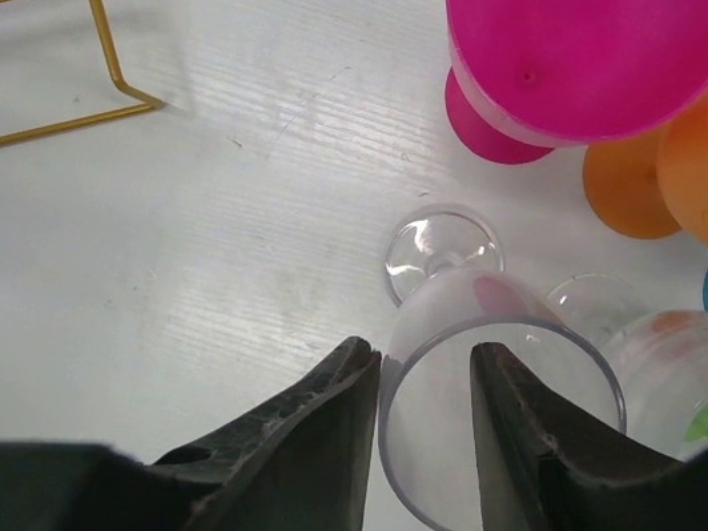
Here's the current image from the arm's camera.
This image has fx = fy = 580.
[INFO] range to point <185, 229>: 34.2 cm
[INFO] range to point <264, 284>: 34.0 cm
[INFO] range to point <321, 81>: 32.4 cm
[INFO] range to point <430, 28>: 31.3 cm
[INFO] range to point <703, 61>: 15.3 cm
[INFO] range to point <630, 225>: 31.0 cm
